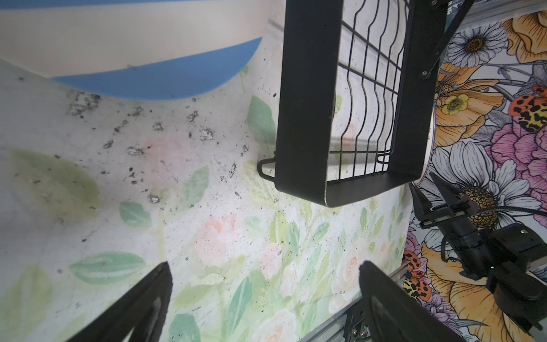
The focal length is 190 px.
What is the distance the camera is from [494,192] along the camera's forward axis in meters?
0.517

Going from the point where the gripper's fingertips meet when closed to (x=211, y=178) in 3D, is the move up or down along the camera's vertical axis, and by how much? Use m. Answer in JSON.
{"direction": "up", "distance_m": 0.040}

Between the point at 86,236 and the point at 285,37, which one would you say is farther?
the point at 285,37

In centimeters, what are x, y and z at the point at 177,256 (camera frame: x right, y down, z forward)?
(-6.8, 6.6, 14.7)

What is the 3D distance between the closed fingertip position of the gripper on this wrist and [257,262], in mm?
115

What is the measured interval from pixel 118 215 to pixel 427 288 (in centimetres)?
83.1

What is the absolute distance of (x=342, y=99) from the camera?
258 millimetres

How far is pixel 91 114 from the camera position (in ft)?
0.348

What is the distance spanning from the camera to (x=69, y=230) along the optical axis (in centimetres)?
10.7

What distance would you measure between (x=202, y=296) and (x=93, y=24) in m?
0.189

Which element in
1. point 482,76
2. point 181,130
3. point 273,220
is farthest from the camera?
point 482,76

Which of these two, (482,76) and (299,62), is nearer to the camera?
(299,62)

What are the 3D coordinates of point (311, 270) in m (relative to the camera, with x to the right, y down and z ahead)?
(0.062, 0.138, 0.269)

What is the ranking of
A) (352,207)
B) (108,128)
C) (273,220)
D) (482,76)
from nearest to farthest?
(108,128) < (273,220) < (352,207) < (482,76)

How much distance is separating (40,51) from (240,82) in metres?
0.111

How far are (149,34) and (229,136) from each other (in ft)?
0.257

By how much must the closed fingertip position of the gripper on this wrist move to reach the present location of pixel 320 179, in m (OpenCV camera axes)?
(0.036, -0.042, 0.034)

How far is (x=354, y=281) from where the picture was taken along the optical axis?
0.371 meters

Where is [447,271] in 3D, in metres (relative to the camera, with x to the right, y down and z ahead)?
(0.536, 0.296, 0.568)

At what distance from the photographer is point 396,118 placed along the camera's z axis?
33.0 centimetres

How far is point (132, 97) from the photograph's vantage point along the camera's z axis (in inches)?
4.19

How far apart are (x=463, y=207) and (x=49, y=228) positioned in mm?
601

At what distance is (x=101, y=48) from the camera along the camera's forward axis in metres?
0.101

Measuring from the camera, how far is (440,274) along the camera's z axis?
0.580m

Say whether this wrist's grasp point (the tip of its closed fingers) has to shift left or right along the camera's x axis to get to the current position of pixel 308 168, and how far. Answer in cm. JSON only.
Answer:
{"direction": "right", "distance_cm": 3.0}

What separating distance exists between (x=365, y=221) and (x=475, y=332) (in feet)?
1.681

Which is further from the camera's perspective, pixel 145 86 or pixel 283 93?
pixel 283 93
